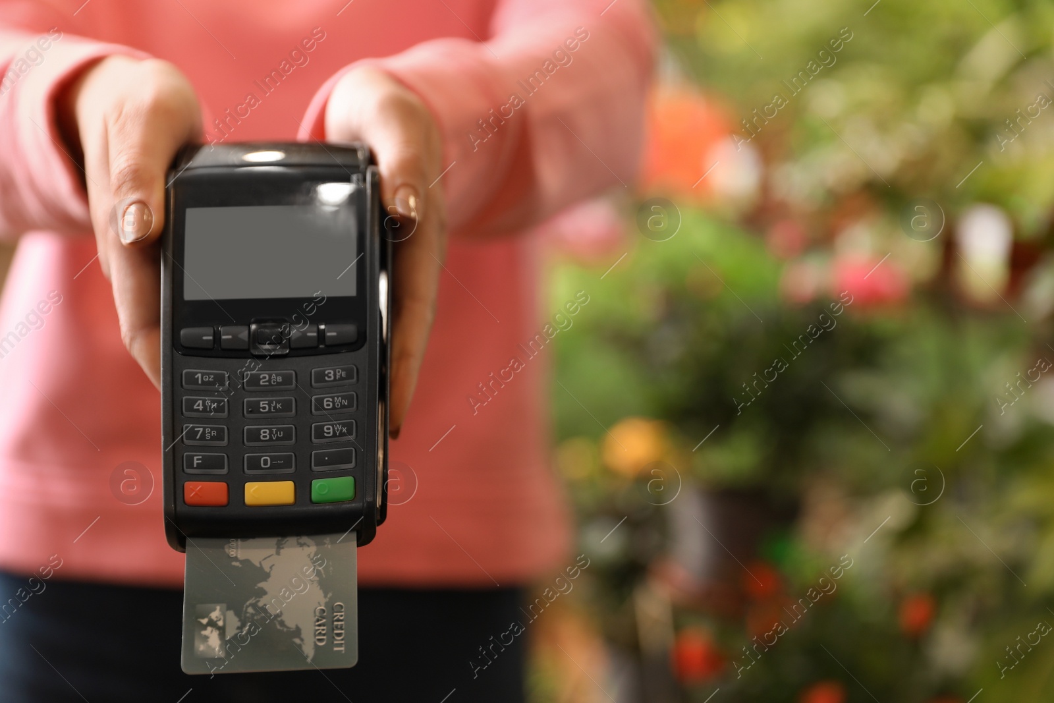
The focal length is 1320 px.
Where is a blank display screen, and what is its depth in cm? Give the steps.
Position in the image: (270, 253)
Edges: (184, 257), (354, 249)
Size in the image = √((354 - 184)² + (257 - 249)²) = 170 px
Physical size ≈ 5.8 cm
Depth = focal length · physical size / size in the image = 1320 · 5.8 / 170 = 45.0 cm
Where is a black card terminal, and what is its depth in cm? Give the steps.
Position in the image: (275, 342)
Edges: (272, 532), (275, 143)
Size in the image = √((275 - 272)² + (532 - 143)²) = 389 px
Physical size ≈ 13.1 cm
Depth = focal length · physical size / size in the image = 1320 · 13.1 / 389 = 44.5 cm
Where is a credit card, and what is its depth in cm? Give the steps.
Position in the image: (271, 605)
Edges: (184, 611), (356, 597)
Size in the image = √((356 - 184)² + (611 - 597)²) = 173 px
Physical size ≈ 5.6 cm
Depth = focal length · physical size / size in the image = 1320 · 5.6 / 173 = 42.7 cm
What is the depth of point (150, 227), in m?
0.43
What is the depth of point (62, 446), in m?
0.66
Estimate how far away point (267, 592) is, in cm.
43.2
